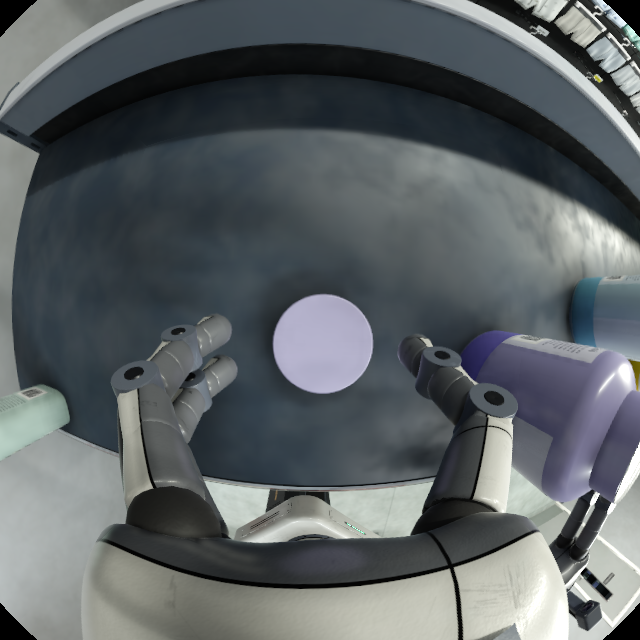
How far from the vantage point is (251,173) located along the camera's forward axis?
0.16 m

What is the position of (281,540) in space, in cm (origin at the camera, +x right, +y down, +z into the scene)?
(-9.0, 51.6, 44.3)

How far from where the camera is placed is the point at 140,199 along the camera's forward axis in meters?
0.16

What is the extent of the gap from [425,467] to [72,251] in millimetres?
378

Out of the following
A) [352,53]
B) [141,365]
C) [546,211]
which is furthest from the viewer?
[546,211]

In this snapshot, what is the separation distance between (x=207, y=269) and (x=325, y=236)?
0.278ft

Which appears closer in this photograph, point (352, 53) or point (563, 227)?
point (352, 53)

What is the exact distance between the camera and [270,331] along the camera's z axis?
6.70 inches

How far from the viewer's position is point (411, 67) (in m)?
0.14

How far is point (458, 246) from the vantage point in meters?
0.17

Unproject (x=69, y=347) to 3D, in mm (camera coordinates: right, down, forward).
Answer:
(-241, 26, 163)

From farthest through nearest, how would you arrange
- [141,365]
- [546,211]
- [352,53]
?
[546,211], [352,53], [141,365]

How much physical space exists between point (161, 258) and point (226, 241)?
5.4 centimetres

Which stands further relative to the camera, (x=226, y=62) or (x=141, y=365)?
(x=226, y=62)

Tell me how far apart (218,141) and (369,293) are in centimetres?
16.8

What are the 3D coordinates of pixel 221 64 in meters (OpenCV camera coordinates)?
(-0.089, -0.230, 0.137)

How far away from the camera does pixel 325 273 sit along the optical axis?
169mm

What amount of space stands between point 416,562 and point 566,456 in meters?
0.10

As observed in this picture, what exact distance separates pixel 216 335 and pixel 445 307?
154 mm

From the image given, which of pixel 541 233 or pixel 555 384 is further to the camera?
pixel 541 233

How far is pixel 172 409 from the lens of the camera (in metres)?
0.06

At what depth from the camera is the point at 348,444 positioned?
0.584ft

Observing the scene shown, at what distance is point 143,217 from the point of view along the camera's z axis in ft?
0.53
